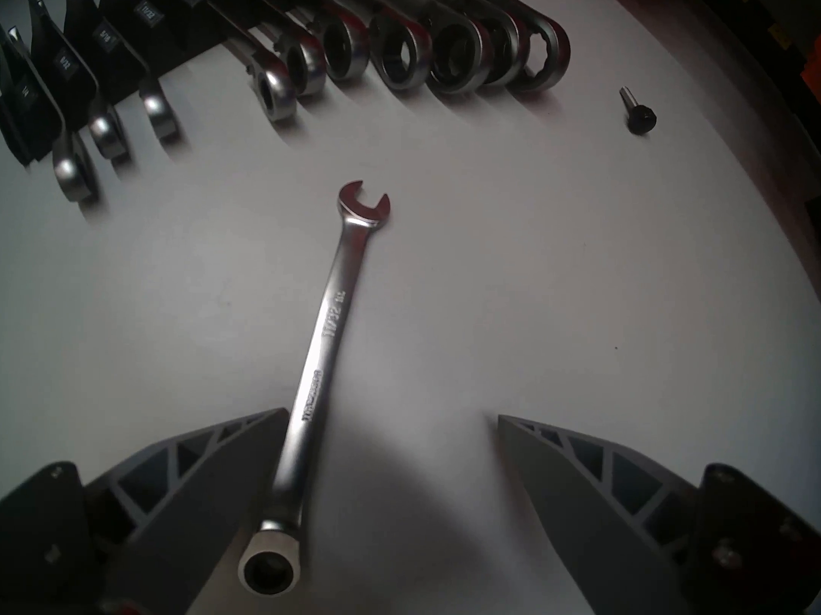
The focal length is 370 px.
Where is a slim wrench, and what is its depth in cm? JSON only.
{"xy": [269, 569], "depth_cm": 10.5}
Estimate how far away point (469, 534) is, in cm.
12.2
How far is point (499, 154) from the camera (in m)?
0.157
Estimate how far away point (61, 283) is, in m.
0.112
